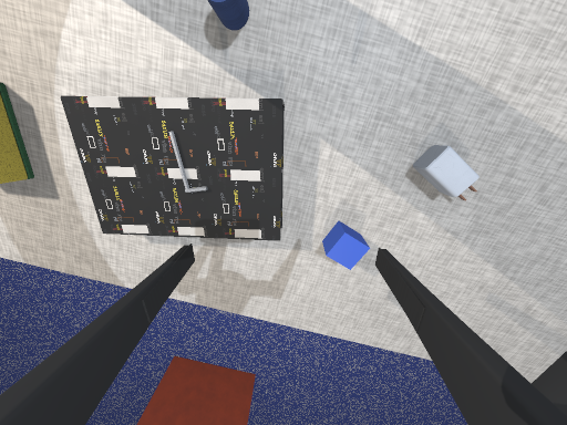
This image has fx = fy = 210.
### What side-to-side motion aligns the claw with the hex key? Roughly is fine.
Left 10 centimetres.

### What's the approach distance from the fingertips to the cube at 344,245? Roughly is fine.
Roughly 10 centimetres.

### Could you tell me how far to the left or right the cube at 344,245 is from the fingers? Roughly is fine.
Right 6 centimetres.

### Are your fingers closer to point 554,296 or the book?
The book.

